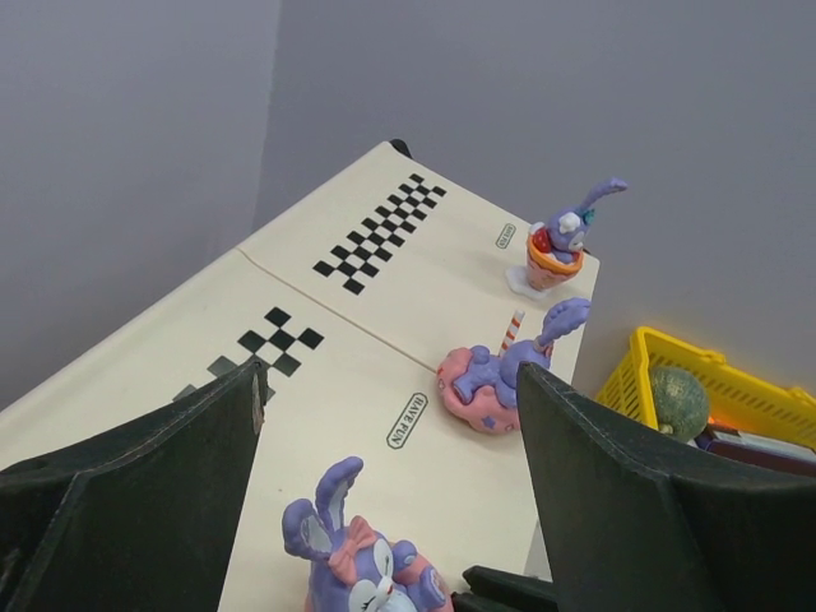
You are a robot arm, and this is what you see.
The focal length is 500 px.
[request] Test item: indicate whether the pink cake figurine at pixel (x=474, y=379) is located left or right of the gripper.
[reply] right
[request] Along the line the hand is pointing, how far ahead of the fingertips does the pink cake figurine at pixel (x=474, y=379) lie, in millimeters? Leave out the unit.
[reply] 73
